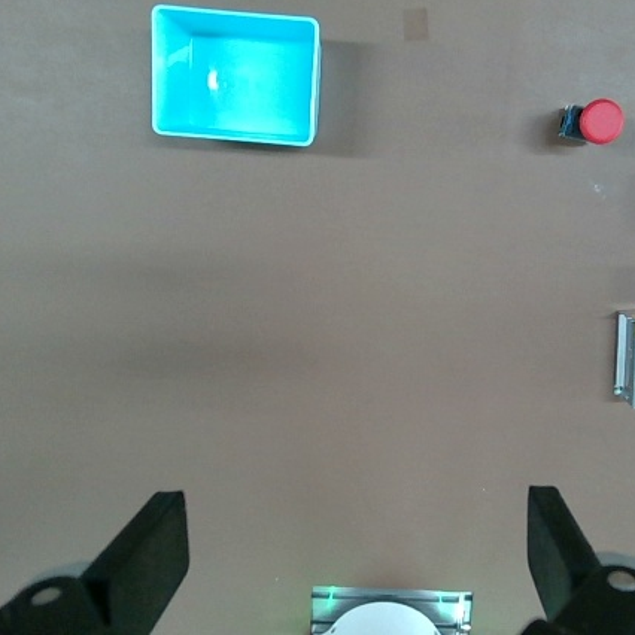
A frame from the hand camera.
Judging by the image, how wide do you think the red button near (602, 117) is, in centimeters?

4.0 centimeters or so.

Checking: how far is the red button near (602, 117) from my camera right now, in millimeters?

It's 504 millimeters away.

